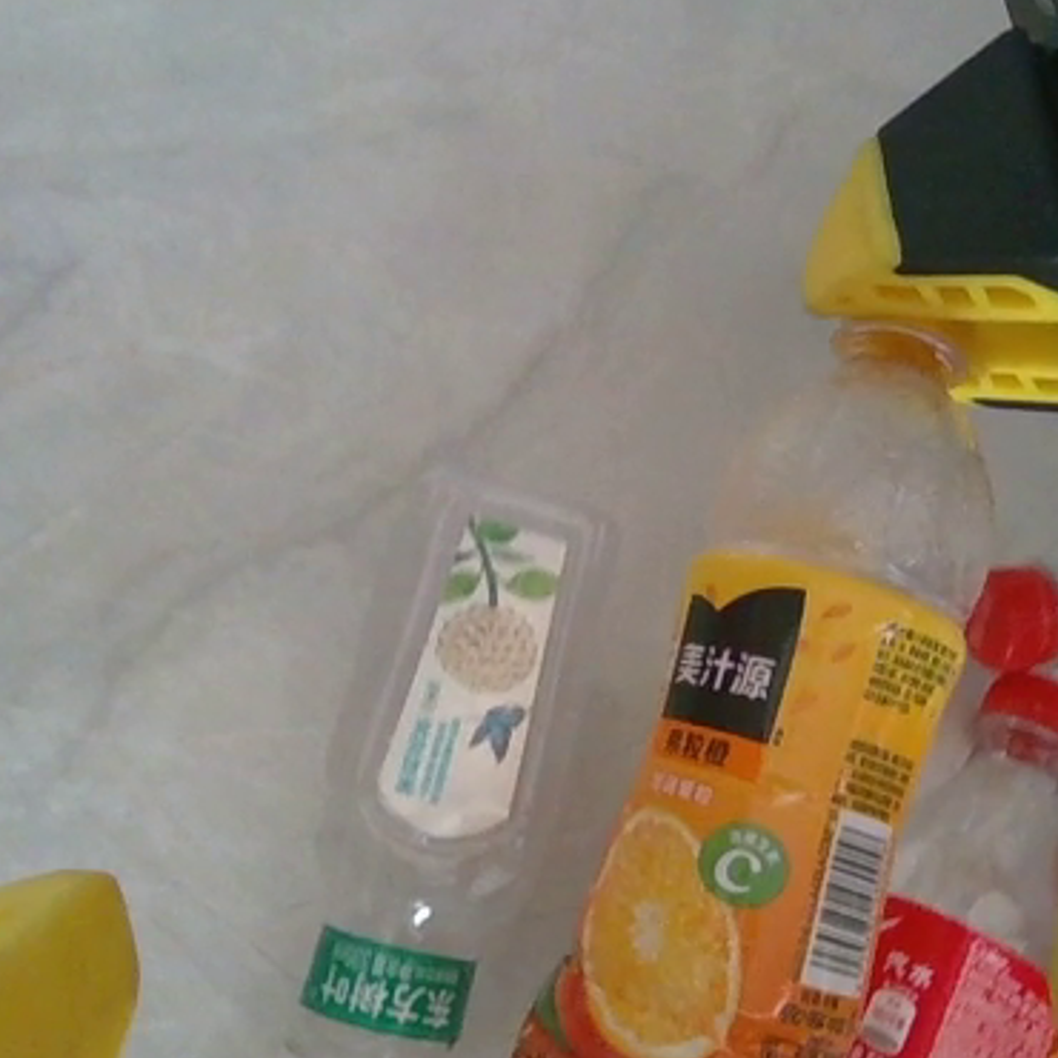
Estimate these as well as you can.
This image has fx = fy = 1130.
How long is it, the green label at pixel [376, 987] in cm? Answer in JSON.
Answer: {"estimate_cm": 3.6}
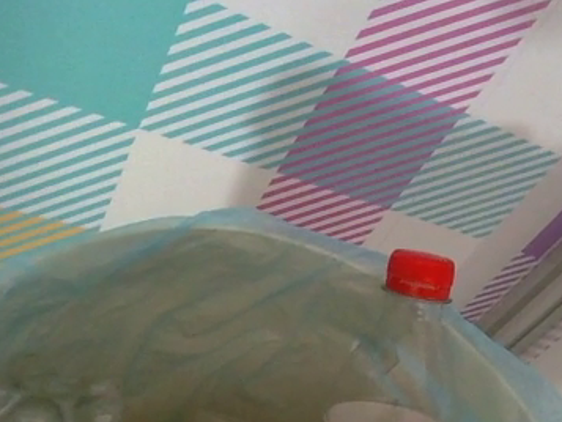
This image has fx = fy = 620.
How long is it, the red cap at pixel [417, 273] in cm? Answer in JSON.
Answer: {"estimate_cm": 2.9}
